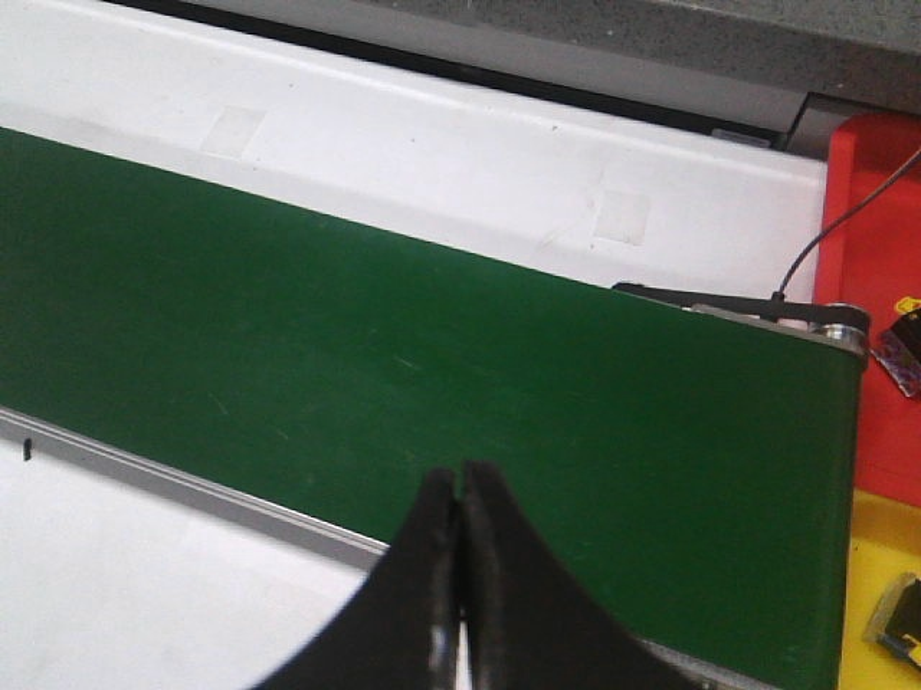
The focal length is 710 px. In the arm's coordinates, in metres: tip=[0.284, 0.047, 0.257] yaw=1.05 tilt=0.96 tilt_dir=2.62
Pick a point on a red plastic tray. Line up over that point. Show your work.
Red plastic tray: at (871, 258)
Spot straight below the gripper: (480, 683)
Error right in the picture ≈ 0.241 m
Error up in the picture ≈ 0.234 m
Picture right, in the arm's axes = (cos(yaw), sin(yaw)) = (cos(1.05), sin(1.05)) = (0.498, 0.867)
Picture up, in the arm's axes = (-sin(yaw), cos(yaw)) = (-0.867, 0.498)
Move = error right * picture right + error up * picture up = 0.241 * (0.498, 0.867) + 0.234 * (-0.867, 0.498) = (-0.083, 0.325) m
Target = tip + move = (0.284, 0.047) + (-0.083, 0.325) = (0.201, 0.372) m
Distance to move = sqrt((-0.083)^2 + 0.325^2) = 0.335 m
Lined up before the move (within 0.02 m)? 0.335 >= 0.02, so no
